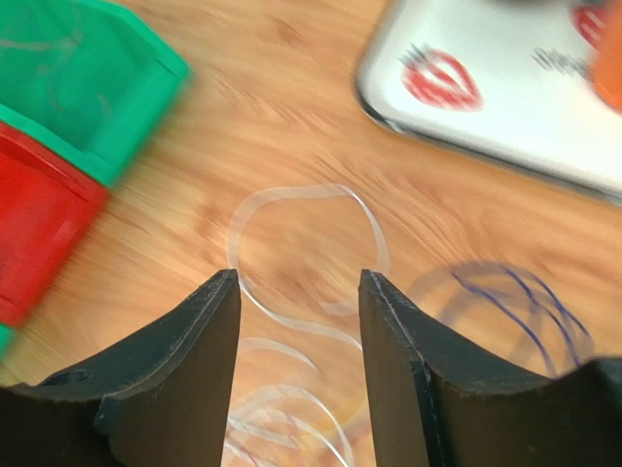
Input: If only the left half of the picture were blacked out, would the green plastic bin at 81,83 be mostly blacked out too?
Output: Yes.
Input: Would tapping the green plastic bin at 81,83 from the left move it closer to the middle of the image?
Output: Yes.
